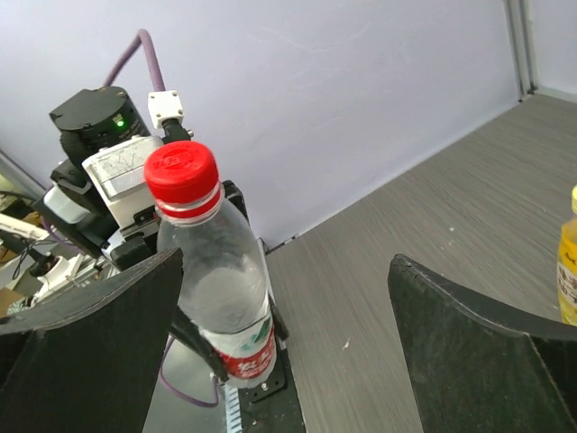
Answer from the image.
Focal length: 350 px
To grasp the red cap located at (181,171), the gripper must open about 2.9 centimeters.
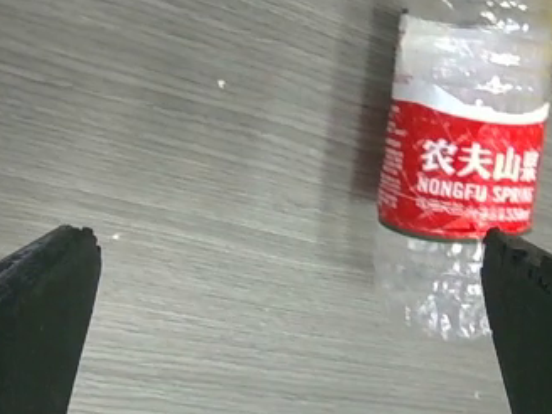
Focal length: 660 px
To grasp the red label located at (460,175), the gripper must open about 5.8 centimeters.
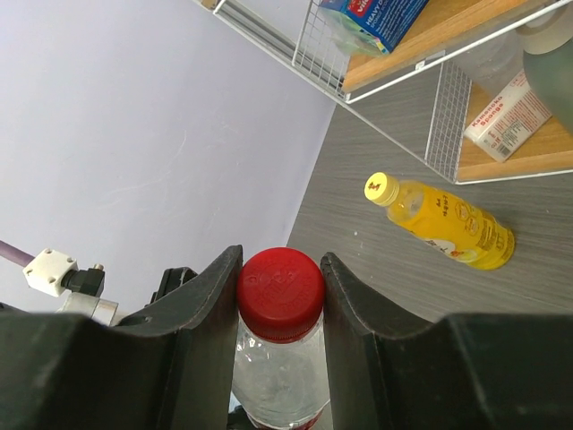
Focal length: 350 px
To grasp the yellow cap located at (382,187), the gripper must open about 3.2 centimeters.
